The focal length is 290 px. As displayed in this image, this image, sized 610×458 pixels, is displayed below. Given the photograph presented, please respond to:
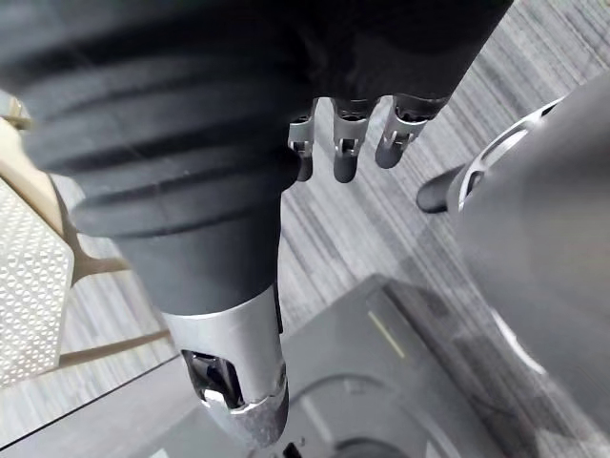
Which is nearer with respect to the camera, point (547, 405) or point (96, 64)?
point (96, 64)

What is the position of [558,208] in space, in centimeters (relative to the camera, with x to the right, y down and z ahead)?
(11.1, -1.3, 12.2)

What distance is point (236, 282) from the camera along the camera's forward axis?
6.2 cm

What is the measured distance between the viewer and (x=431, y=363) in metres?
0.559

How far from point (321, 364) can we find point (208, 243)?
0.318m

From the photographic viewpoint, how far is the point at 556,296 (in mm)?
126

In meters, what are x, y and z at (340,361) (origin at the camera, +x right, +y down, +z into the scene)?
(0.053, 0.153, 0.361)

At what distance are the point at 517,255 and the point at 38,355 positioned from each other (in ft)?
1.875

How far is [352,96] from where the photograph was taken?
86 mm

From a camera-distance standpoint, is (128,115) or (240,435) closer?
(128,115)

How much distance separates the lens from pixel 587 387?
0.143 metres

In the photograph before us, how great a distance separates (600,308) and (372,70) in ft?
0.427

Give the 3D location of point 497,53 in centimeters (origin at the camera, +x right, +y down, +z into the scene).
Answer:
(34.1, -31.9, 49.0)

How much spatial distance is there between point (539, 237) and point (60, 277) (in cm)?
51.3

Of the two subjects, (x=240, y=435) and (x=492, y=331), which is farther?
(x=492, y=331)

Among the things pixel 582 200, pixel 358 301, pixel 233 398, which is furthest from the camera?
pixel 358 301

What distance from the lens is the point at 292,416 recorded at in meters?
0.273

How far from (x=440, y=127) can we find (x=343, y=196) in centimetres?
22.1

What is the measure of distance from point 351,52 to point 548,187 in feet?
0.383

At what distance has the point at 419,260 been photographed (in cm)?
57.1

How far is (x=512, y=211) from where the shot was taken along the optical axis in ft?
0.464

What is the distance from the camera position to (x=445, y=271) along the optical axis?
55.0 centimetres

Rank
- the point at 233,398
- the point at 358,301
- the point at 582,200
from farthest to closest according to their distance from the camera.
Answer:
the point at 358,301 → the point at 582,200 → the point at 233,398
